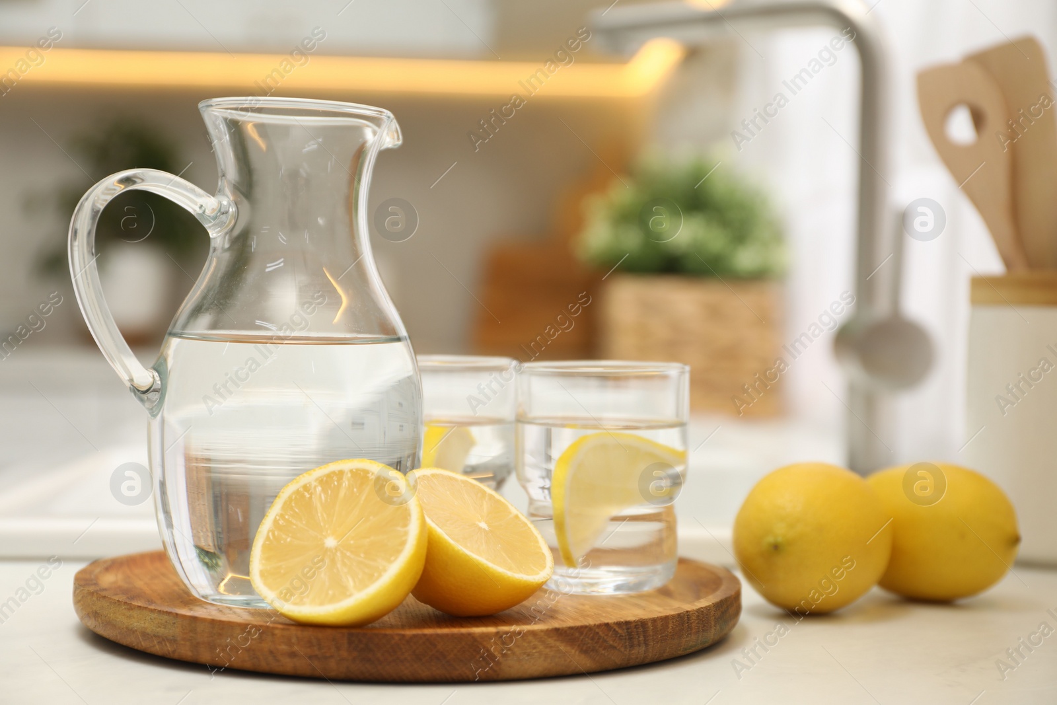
Is the woven basket planter further away from the camera than the halved lemon seen at (341, 544)? (yes/no)
Yes

For the log: distance between point (363, 278) and the glass jug seen at (264, 330)? Round it. Use a full sentence.
distance from point (363, 278) to the glass jug seen at (264, 330) is roughly 5 centimetres

is the camera less than 30 centimetres away from the glass jug
(yes/no)
No

So how far is the whole lemon seen at (812, 537) from the halved lemon seen at (341, 544)? Round it. Use a full sentence.
The whole lemon seen at (812, 537) and the halved lemon seen at (341, 544) sit about 20 centimetres from each other.

Need depth of point (363, 278) from the camera. Round it. Tell me briefly.
Looking through the camera, point (363, 278) is about 64 centimetres away.

What's the depth to the drinking glass seen at (604, 468)? Round it. Use a full sentence.
Along the camera's viewing axis, the drinking glass seen at (604, 468) is 65 centimetres out.

